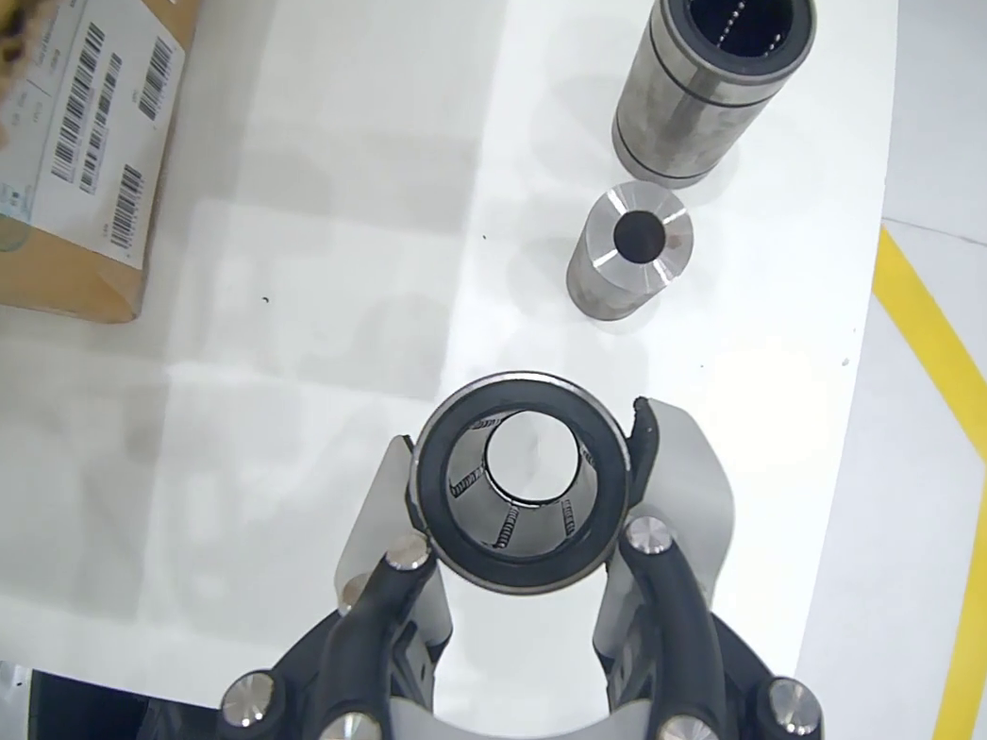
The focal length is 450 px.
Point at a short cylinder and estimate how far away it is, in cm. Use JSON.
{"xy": [631, 255], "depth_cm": 15.4}
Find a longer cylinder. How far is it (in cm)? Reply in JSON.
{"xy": [711, 70], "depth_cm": 12.9}
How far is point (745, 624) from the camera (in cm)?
20.9
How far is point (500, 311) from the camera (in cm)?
19.9
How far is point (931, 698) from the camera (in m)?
0.81
